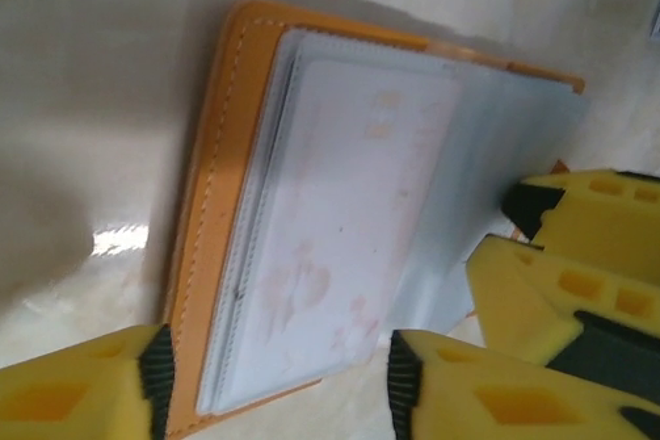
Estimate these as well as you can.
Should the jaws be shifted right to match up with the card holder at x=210, y=225? Answer yes or no.
Answer: No
Give the up/down error between the gripper's forward axis and the card holder at x=210, y=225, measured in the wrist camera view.
Answer: Up: 1.4cm
How far forward must the end effector still travel before its fingertips draw even with the card holder at x=210, y=225?
Answer: 2.1cm
